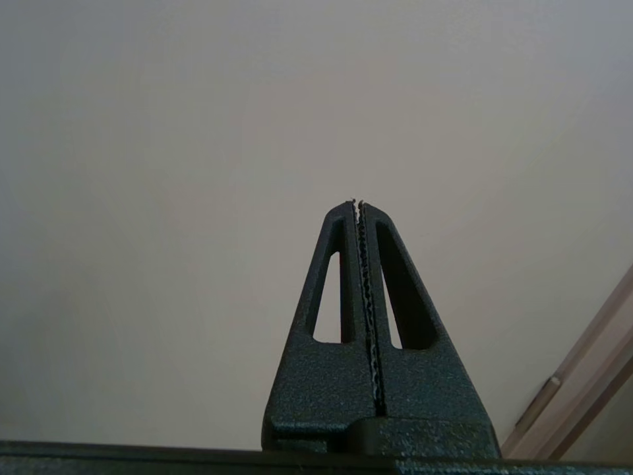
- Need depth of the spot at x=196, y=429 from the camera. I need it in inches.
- About 27.5 in from the camera.
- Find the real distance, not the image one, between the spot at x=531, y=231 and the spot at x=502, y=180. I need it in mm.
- 84 mm
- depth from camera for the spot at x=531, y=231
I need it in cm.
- It's roughly 49.4 cm from the lens.
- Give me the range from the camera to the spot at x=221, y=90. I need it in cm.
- Roughly 40.2 cm.
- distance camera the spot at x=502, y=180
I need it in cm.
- Somewhere near 45.6 cm.
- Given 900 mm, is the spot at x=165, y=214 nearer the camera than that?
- Yes
